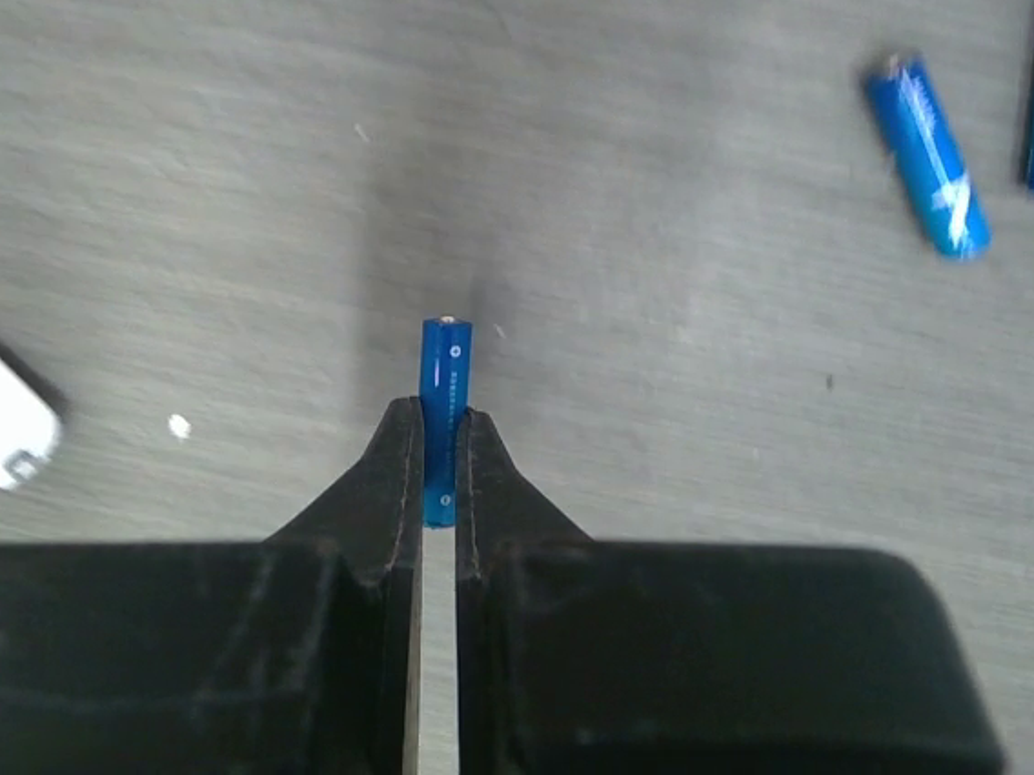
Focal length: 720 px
how long the blue battery at (909,111) is? Answer: It's about 44 millimetres long.
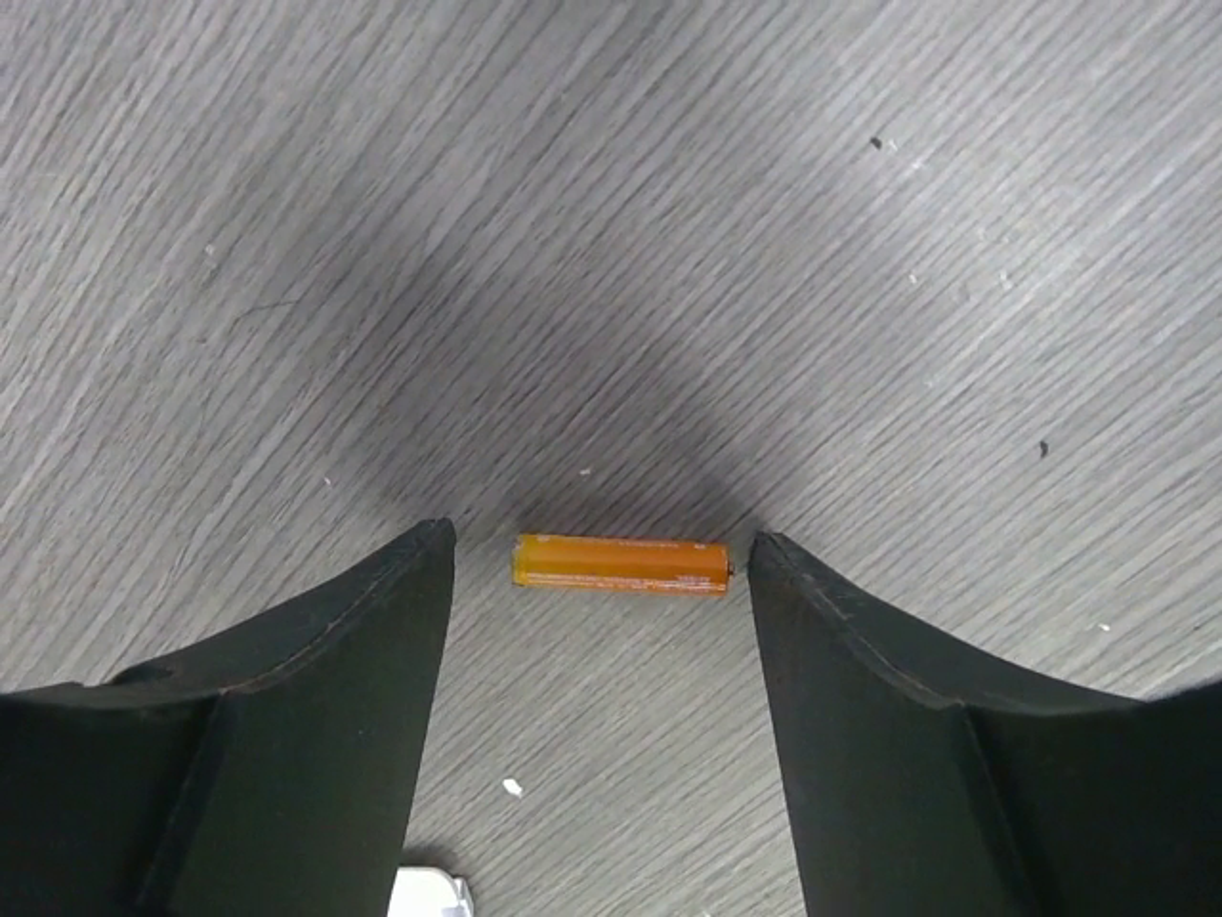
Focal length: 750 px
how long the orange battery at (680,568) is? Answer: It's about 43 millimetres long.
